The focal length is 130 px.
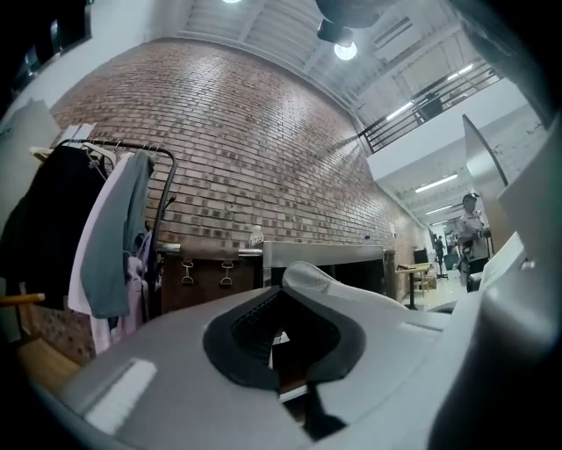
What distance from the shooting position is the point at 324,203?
51.52 inches

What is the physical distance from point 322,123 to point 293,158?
140.1 centimetres

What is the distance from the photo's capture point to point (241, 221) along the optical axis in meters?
0.84

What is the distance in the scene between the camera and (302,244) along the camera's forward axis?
0.43 m

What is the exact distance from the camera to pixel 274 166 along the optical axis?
1103 millimetres

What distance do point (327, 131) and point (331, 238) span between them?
6.127ft

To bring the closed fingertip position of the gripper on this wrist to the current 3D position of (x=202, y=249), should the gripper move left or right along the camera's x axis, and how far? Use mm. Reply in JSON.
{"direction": "left", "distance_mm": 209}

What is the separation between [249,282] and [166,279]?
0.24 metres

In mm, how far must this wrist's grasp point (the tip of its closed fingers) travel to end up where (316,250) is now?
360

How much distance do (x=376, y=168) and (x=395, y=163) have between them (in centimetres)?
43.4

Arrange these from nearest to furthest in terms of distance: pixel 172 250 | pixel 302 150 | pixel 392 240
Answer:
pixel 172 250, pixel 302 150, pixel 392 240

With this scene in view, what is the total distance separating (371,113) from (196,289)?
5819 millimetres

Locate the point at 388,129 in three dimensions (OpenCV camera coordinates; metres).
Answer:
(2.994, -2.604, 2.619)

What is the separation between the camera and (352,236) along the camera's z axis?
4.671 feet

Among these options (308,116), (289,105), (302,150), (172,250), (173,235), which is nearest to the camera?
(172,250)

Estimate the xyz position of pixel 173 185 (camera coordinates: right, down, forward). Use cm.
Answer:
(-66.3, -22.9, 67.0)

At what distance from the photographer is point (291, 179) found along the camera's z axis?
116.8 cm

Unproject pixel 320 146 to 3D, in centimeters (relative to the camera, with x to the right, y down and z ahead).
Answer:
(54.4, -104.6, 162.1)

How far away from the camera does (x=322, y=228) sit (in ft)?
3.93

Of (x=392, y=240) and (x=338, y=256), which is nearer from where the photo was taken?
(x=338, y=256)

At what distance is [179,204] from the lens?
671 mm

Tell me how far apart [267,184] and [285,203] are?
213mm

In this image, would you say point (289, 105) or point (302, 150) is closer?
point (302, 150)

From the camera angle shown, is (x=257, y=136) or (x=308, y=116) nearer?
(x=257, y=136)

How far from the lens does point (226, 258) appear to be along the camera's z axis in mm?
330

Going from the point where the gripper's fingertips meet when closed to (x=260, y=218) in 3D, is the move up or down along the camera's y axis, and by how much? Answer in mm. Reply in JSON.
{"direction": "up", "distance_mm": 85}

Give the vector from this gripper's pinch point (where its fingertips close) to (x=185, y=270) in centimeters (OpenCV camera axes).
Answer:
(-25.6, 7.0, 18.1)
